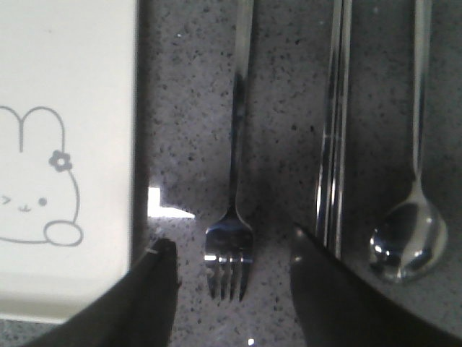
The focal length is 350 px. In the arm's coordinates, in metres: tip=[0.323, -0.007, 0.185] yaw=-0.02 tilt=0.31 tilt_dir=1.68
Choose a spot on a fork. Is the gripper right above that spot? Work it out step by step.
Fork: at (228, 259)
Going straight down, the gripper lands at: (241, 221)
Offset right in the picture ≈ -0.008 m
Offset up in the picture ≈ -0.018 m
Picture right, in the arm's axes = (cos(yaw), sin(yaw)) = (cos(-0.02), sin(-0.02)) = (1.000, -0.020)
Picture up, in the arm's axes = (-sin(yaw), cos(yaw)) = (0.020, 1.000)
Move = offset right × picture right + offset up × picture up = -0.008 × (1.000, -0.020) + (-0.018) × (0.020, 1.000) = (-0.008, -0.018) m
New position = tip + move = (0.323, -0.007) + (-0.008, -0.018) = (0.315, -0.025) m
Distance to move = √((-0.008)² + (-0.018)²) = 0.01970 m
Lined up (within 0.02 m)? 0.01970 < 0.02, so yes
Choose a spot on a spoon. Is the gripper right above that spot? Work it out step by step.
Spoon: at (408, 243)
Going straight down, the gripper lands at: (241, 221)
Offset right in the picture ≈ 0.082 m
Offset up in the picture ≈ -0.012 m
Picture right, in the arm's axes = (cos(yaw), sin(yaw)) = (cos(-0.02), sin(-0.02)) = (1.000, -0.020)
Picture up, in the arm's axes = (-sin(yaw), cos(yaw)) = (0.020, 1.000)
Move = offset right × picture right + offset up × picture up = 0.082 × (1.000, -0.020) + (-0.012) × (0.020, 1.000) = (0.082, -0.014) m
New position = tip + move = (0.323, -0.007) + (0.082, -0.014) = (0.405, -0.021) m
Distance to move = √(0.082² + (-0.014)²) = 0.083 m
Lined up (within 0.02 m)? 0.083 ≥ 0.02, so no
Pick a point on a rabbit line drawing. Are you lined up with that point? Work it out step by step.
Rabbit line drawing: at (39, 187)
Going straight down, the gripper lands at: (241, 221)
Offset right in the picture ≈ -0.106 m
Offset up in the picture ≈ 0.020 m
Picture right, in the arm's axes = (cos(yaw), sin(yaw)) = (cos(-0.02), sin(-0.02)) = (1.000, -0.020)
Picture up, in the arm's axes = (-sin(yaw), cos(yaw)) = (0.020, 1.000)
Move = offset right × picture right + offset up × picture up = -0.106 × (1.000, -0.020) + 0.020 × (0.020, 1.000) = (-0.106, 0.022) m
New position = tip + move = (0.323, -0.007) + (-0.106, 0.022) = (0.217, 0.015) m
Distance to move = √((-0.106)² + 0.022²) = 0.108 m
Lined up (within 0.02 m)? 0.108 ≥ 0.02, so no
